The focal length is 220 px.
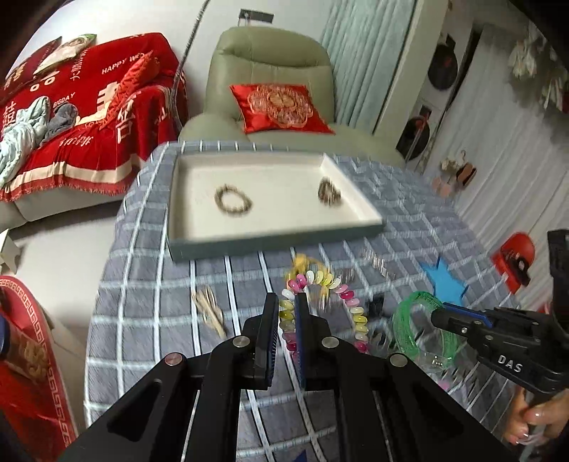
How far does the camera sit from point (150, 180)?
0.968ft

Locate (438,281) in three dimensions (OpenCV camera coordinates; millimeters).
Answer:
(239, 61, 284)

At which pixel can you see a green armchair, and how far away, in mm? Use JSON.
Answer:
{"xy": [270, 64], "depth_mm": 924}

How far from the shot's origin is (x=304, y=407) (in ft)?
0.478

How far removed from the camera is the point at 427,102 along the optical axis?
4.491 ft

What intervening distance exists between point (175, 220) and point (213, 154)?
0.160 metres

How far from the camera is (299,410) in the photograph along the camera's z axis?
143 mm

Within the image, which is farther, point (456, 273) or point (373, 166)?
point (373, 166)

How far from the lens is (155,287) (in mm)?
192

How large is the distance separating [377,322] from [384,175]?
41.9 cm

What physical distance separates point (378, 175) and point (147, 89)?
85.5 centimetres

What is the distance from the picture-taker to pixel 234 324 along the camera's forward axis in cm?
18.8

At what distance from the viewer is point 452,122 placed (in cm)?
160.9

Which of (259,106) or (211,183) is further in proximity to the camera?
(259,106)

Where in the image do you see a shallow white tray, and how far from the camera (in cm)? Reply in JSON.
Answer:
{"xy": [270, 238], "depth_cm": 23.5}

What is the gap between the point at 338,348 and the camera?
7.6 cm

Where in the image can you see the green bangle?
(405, 320)

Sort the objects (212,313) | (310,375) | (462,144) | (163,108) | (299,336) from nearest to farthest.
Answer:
(310,375), (299,336), (212,313), (163,108), (462,144)

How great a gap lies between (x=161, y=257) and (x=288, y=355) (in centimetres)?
17.0

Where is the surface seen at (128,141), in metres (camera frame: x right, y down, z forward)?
(-0.582, -0.373, 0.583)
